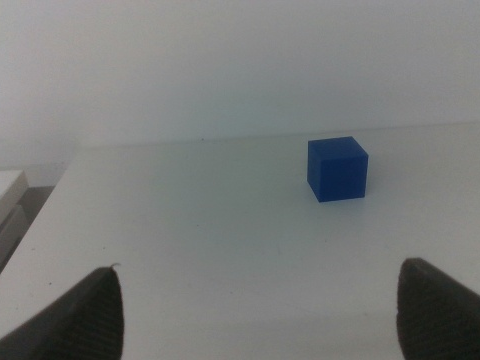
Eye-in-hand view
> What lateral offset do the fingertips have to make up to be aligned with the blue cube? [m] Count right as positive.
0.090
> How far in front of the end effector tip, along its axis, is the blue cube? [m]
0.333
